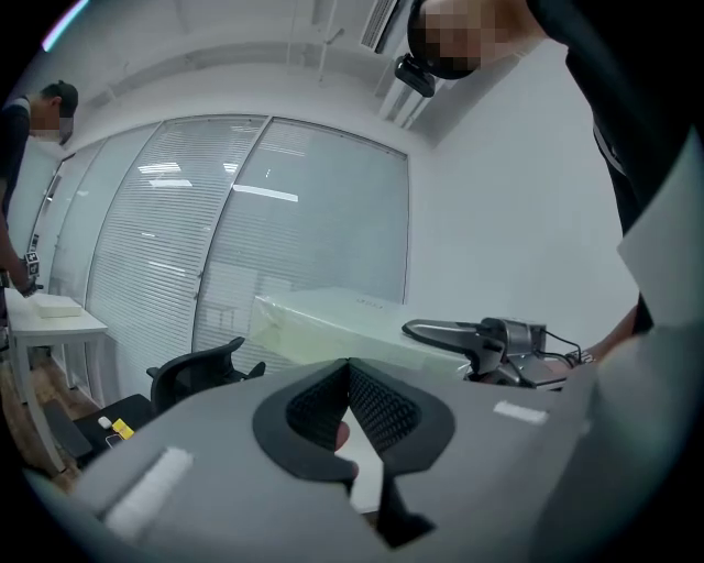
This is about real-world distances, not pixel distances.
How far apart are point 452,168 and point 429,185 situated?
22.7 cm

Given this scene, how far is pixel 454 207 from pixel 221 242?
1419 millimetres

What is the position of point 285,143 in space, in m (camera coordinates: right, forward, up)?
(-0.432, 0.861, 0.899)

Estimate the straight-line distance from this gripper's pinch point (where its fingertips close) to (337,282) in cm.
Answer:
73.0

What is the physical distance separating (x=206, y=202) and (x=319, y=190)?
645mm

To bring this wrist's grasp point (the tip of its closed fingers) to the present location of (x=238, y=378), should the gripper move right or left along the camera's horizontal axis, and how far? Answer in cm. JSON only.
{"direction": "left", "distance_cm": 30.3}

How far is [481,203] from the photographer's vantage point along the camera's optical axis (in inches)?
30.55

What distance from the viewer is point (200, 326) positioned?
0.617 meters

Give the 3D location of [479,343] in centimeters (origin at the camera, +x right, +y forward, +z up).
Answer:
(13.4, 14.3, -6.7)

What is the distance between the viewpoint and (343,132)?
996 millimetres

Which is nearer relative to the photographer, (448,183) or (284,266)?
(284,266)

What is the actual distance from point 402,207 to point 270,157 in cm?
90.1

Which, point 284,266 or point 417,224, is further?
point 417,224

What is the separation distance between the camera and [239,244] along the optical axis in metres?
0.721

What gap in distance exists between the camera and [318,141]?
0.928m

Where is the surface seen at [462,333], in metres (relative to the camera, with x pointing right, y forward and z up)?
(0.115, 0.148, -0.055)

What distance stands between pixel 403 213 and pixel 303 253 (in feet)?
2.258

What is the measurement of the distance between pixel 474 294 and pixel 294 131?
1.541 metres

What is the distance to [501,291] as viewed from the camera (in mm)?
625

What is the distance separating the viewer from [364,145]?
103.0 cm

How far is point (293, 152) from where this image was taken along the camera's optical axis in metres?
0.866

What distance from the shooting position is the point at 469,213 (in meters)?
0.856

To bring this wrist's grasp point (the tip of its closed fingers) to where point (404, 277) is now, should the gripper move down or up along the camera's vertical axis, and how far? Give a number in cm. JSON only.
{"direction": "up", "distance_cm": 6.9}

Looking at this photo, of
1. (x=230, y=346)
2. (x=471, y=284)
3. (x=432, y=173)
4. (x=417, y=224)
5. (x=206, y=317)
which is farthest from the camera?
(x=432, y=173)

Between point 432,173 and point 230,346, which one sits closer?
point 230,346

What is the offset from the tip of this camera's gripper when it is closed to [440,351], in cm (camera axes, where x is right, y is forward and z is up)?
(7.9, 3.3, -1.6)

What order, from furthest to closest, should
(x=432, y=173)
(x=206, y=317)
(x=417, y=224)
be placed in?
(x=432, y=173), (x=417, y=224), (x=206, y=317)
